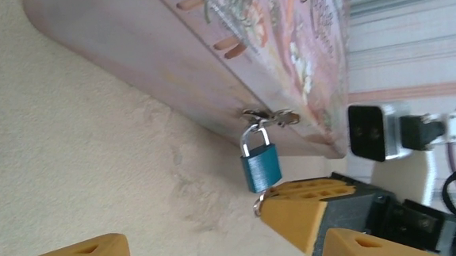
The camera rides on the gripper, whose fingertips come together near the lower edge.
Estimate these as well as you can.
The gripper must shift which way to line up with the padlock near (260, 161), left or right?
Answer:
right
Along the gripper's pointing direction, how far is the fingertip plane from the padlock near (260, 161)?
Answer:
0.095 m
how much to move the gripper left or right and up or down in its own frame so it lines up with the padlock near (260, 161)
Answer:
0.023 m to the right and 0.028 m down
